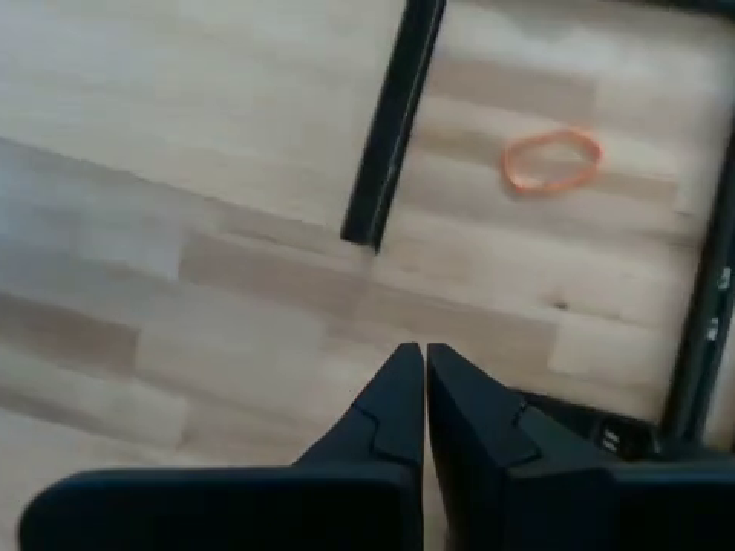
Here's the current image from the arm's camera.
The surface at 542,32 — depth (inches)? 14.2 in
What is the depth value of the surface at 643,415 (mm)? 355 mm
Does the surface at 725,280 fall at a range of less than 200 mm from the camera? no
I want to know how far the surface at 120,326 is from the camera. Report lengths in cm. 38.6 cm
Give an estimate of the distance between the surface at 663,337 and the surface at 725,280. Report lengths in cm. 5.7 cm
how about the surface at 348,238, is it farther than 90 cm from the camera no
